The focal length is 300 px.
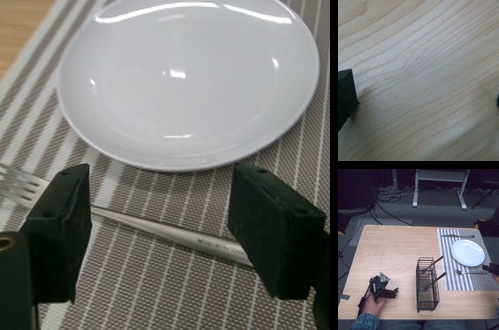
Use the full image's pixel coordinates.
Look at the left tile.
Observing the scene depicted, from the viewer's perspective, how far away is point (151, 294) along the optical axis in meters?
0.176

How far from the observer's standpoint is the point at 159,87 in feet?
0.810

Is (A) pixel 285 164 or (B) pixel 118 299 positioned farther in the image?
(A) pixel 285 164

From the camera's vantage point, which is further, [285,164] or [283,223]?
[285,164]

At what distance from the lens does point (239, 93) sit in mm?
236

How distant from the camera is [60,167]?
22.1 cm

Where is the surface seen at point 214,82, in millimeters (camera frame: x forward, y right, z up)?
(244, 38, 66)

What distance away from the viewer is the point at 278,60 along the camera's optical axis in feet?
0.805

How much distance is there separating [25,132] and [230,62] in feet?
0.591

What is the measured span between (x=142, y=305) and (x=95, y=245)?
47 millimetres

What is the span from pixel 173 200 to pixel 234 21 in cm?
17.4

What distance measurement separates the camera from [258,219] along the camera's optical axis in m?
0.086

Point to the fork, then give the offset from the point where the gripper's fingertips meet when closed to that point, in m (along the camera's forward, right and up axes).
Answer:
(120, 217), offset (0.084, -0.027, -0.029)

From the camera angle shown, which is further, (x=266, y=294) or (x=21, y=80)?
(x=21, y=80)

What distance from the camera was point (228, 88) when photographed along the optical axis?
9.44 inches

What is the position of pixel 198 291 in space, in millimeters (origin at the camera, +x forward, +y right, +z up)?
(175, 19, -73)

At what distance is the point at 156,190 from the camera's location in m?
0.207

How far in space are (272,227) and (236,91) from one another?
0.582 feet
